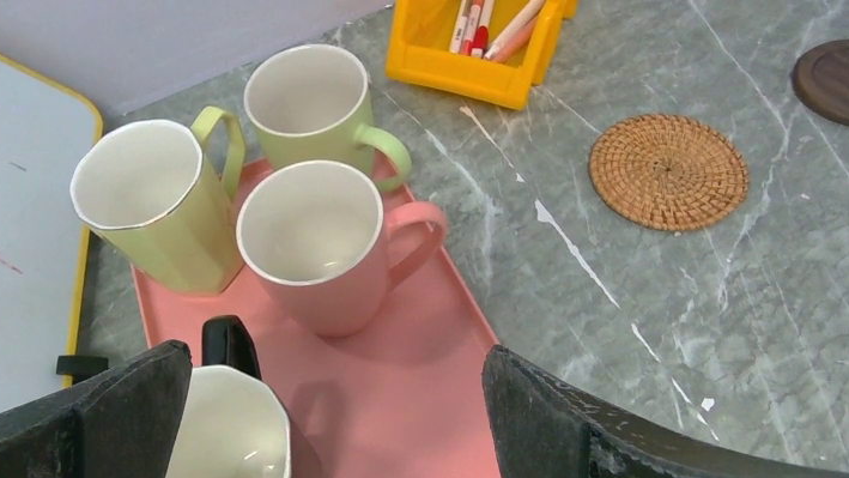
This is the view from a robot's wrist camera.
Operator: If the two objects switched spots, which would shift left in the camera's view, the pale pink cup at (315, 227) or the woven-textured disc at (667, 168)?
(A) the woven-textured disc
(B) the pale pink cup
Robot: A
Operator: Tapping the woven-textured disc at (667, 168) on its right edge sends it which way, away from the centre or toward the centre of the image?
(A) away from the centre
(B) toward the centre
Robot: B
